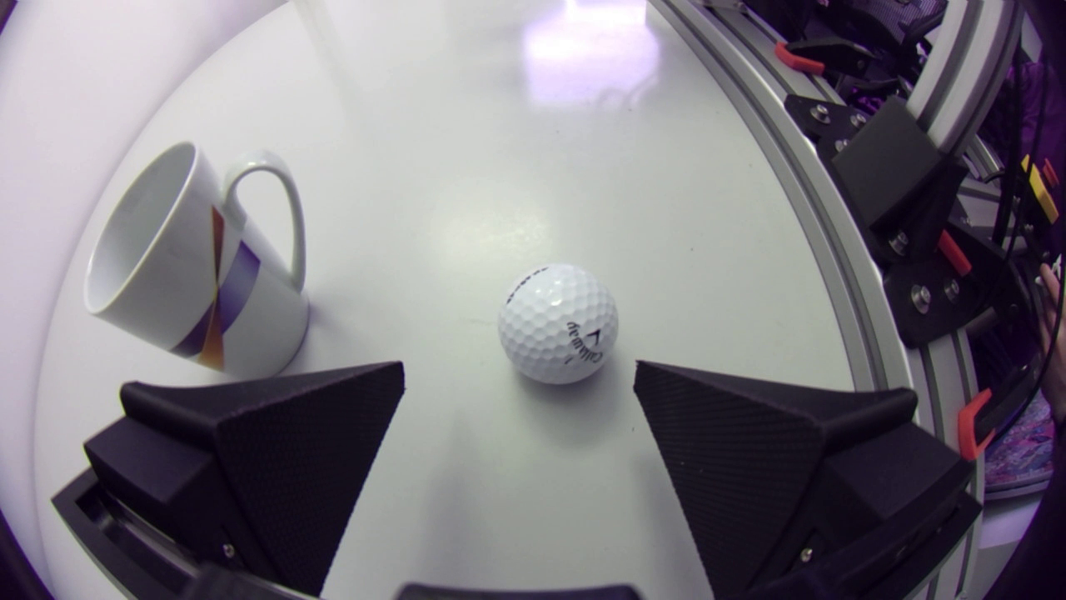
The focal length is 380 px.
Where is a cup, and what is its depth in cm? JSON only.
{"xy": [191, 267], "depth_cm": 9.3}
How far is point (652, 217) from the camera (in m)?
0.182
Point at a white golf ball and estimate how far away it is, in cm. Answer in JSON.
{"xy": [559, 323], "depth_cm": 11.6}
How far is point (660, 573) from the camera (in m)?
0.102
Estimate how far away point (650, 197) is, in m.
0.188
